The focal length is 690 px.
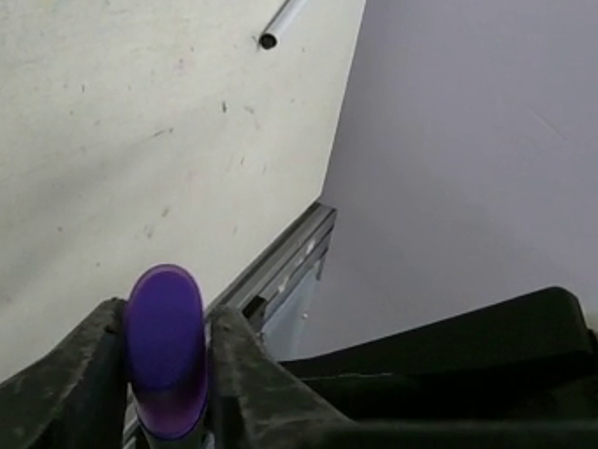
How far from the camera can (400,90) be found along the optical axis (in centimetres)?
68.4

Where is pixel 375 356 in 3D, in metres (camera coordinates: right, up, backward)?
(0.022, -0.039, -0.210)

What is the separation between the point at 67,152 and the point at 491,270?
550 millimetres

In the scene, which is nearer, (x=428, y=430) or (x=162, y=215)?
(x=428, y=430)

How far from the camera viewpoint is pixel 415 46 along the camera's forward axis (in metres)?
0.663

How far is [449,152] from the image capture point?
694 mm

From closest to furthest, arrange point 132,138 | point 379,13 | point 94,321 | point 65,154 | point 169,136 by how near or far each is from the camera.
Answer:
point 94,321, point 65,154, point 132,138, point 169,136, point 379,13

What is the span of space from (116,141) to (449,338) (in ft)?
0.541

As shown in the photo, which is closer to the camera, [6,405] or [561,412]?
[6,405]

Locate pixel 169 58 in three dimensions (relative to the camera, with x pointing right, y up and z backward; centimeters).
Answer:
(-6.0, 7.7, -31.9)

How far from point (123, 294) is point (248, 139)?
150 millimetres

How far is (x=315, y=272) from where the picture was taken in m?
0.782

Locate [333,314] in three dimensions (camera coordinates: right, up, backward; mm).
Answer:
(38, -104, -813)

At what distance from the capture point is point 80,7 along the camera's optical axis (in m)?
0.241

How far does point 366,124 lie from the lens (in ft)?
2.320

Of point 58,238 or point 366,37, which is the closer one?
point 58,238

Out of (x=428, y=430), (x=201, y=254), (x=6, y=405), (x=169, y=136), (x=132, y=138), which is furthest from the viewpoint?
(x=201, y=254)

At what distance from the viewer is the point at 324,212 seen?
0.742 meters

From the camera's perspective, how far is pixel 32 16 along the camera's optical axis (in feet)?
0.717

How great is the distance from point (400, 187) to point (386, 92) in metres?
0.099

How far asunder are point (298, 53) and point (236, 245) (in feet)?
0.467

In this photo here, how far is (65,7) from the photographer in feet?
0.769

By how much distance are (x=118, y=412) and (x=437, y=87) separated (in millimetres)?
582
